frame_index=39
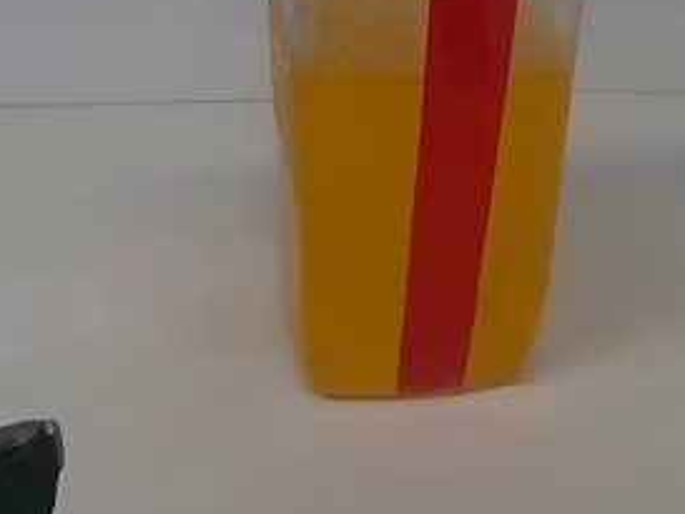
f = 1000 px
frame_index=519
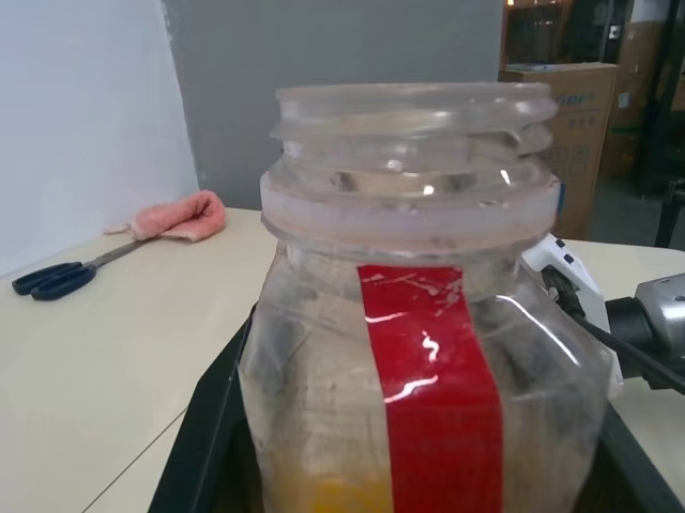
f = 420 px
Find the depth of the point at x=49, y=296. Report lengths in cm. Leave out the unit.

45.5

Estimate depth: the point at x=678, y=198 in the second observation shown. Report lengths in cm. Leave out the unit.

90.0

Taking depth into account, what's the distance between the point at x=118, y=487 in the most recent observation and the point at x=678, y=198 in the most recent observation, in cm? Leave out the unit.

111.2

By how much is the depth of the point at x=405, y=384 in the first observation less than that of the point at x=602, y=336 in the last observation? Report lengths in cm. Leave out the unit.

4.7

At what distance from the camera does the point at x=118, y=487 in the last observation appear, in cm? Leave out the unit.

24.4

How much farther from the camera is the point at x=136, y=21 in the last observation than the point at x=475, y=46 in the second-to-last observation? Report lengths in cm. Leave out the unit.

50.0

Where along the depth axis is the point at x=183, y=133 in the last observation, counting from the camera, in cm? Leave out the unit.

76.1

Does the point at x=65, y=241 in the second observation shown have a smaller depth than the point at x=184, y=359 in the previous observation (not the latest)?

Nope

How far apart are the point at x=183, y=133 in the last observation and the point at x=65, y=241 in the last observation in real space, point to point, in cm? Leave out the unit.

28.4

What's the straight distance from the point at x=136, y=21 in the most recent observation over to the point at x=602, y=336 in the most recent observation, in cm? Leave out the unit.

75.2

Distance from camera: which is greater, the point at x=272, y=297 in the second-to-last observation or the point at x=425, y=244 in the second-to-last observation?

point at x=272, y=297 in the second-to-last observation

